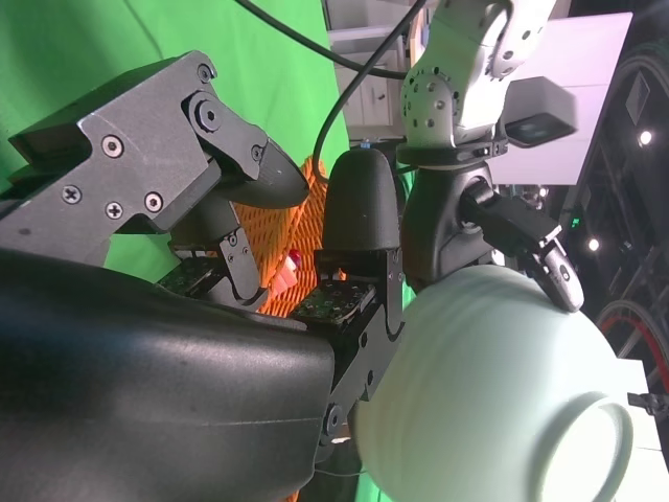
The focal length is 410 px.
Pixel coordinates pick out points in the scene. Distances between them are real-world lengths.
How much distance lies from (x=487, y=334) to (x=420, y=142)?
129 mm

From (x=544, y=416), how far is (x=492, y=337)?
0.157 ft

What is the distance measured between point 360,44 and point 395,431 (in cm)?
203.8

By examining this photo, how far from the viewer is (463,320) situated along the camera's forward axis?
9.51 inches

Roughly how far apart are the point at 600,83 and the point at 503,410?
2.418 meters

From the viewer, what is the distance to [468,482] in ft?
0.710

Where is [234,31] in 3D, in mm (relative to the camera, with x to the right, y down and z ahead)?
(-102, -211, 390)

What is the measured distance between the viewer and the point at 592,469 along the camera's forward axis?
0.775ft

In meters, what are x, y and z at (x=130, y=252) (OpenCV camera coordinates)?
(-0.136, 0.002, 0.262)

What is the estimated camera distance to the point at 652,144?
3452 mm

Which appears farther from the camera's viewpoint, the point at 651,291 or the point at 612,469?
the point at 651,291

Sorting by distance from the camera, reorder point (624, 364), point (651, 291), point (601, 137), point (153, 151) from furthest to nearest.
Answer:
point (601, 137) → point (651, 291) → point (624, 364) → point (153, 151)

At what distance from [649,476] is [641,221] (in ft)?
9.462

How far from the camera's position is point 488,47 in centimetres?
23.0

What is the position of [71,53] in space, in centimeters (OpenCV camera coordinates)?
(-14.7, -10.8, 22.1)

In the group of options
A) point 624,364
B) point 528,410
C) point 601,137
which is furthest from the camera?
point 601,137

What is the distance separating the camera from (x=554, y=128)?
315 mm

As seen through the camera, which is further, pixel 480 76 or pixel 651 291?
pixel 651 291

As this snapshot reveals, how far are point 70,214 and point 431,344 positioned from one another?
201mm

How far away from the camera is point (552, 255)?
0.817 ft

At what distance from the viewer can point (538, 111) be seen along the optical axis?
0.998ft

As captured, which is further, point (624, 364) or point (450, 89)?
point (624, 364)

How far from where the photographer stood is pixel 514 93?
30.5 cm
